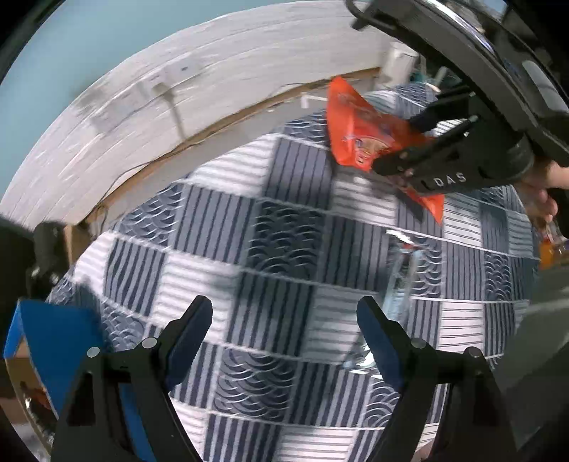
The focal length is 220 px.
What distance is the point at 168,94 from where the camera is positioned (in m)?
0.464

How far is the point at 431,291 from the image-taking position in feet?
0.646

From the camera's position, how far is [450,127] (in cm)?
24.1

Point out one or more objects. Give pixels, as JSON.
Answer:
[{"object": "blue box", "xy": [53, 341]}]

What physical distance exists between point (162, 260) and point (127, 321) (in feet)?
0.252

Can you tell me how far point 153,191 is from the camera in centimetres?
64.6

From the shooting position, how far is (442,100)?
0.119m

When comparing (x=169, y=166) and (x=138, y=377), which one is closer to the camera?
(x=138, y=377)

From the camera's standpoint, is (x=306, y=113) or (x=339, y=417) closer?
(x=339, y=417)

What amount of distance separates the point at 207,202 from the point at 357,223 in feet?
0.510

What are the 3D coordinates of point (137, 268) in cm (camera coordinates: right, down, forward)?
(-14.9, 3.0, 18.7)

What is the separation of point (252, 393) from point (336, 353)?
3.50 inches

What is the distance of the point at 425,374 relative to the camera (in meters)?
0.052

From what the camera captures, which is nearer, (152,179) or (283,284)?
(283,284)

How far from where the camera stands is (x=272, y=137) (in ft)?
0.723

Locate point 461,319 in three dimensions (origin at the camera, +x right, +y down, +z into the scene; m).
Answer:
(0.210, 0.094, 0.179)

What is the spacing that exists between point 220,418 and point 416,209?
30.8 cm

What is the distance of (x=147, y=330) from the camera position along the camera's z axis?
0.170 m
